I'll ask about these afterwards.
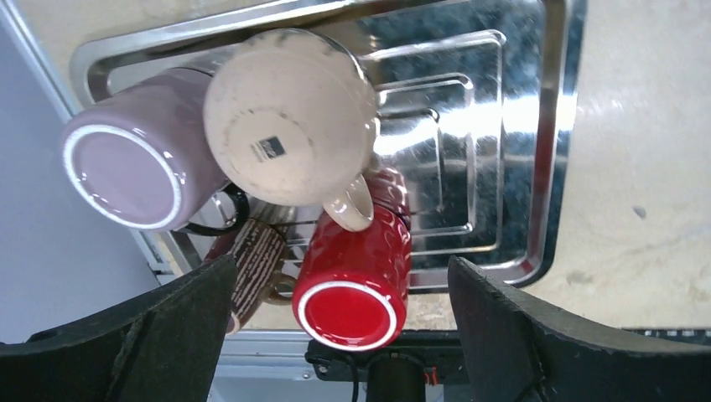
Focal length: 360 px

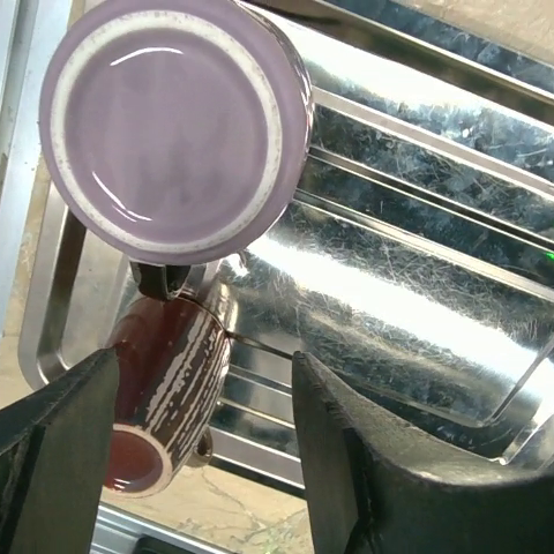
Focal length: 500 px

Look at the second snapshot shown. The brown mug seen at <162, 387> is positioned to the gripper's left.
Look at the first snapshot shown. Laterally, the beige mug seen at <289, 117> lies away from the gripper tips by 2.6 centimetres left.
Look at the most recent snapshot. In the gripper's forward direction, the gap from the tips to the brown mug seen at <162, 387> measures 2.5 centimetres.
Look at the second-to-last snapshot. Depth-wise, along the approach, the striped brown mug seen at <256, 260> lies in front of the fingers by 8.2 centimetres.
